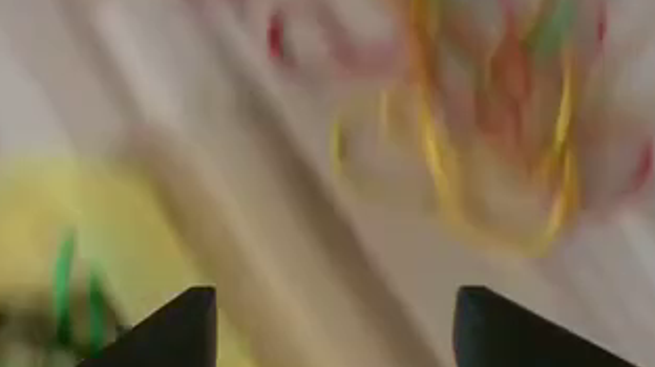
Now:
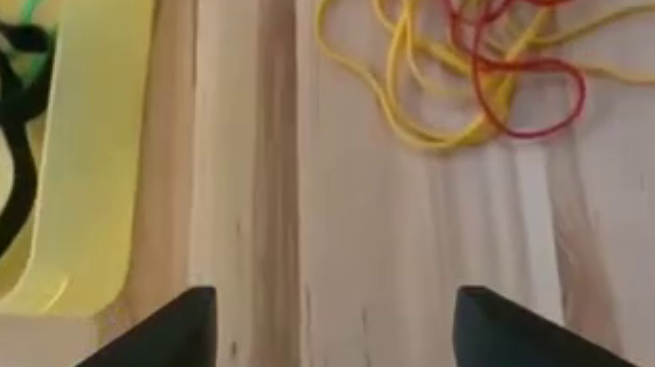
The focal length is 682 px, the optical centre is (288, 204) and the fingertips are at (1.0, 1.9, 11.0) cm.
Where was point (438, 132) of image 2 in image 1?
[529, 235]
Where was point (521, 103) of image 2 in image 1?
[591, 174]
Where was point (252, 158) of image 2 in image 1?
[365, 328]
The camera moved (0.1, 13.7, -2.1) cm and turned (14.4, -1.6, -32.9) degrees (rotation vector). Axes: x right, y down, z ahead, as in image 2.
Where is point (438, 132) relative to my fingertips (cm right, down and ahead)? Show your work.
In image 1: (529, 235)
Lens distortion: small
Without the rotation = (529, 235) rotated by (-14.4, 1.6, 32.9) degrees = (457, 549)
Shift in y = 549 - 132 = 417 px
Pixels from centre = 549 - 204 = 345 px
Depth = (focal length * move down - pixels from centre * move ahead) / shift = (682 * 13.7 - 345 * (-2.1)) / 417 = (9343.4 - (-724.5)) / 417 = 10067.9 / 417 = 24.1 cm
Right of the camera = (x - centre x) * depth / focal length = (438 - 288) * 24.1 / 682 = 5.3 cm
Down from the camera = (y - centre y) * depth / focal length = (132 - 204) * 24.1 / 682 = -2.5 cm
From the fingertips = (right, down, depth) - fingertips = (5.3, -2.5, 24.1) - (1.0, 1.9, 11.0) = (4.3, -4.4, 13.1) cm
Is that point where the fingertips would close? no
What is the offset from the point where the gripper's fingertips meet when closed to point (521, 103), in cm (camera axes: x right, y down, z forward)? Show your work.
In image 1: (591, 174)
Lens distortion: small
Without the rotation = (591, 174) rotated by (-14.4, 1.6, 32.9) degrees = (545, 528)
Shift in y = 528 - 103 = 425 px
Pixels from centre = 528 - 204 = 324 px
Depth = (focal length * move down - pixels from centre * move ahead) / shift = (682 * 13.7 - 324 * (-2.1)) / 425 = (9343.4 - (-680.4)) / 425 = 10023.8 / 425 = 23.6 cm
Right of the camera = (x - centre x) * depth / focal length = (521 - 288) * 23.6 / 682 = 8.1 cm
Down from the camera = (y - centre y) * depth / focal length = (103 - 204) * 23.6 / 682 = -3.5 cm
From the fingertips = (right, down, depth) - fingertips = (8.1, -3.5, 23.6) - (1.0, 1.9, 11.0) = (7.1, -5.4, 12.6) cm
Is that point where the fingertips would close? no
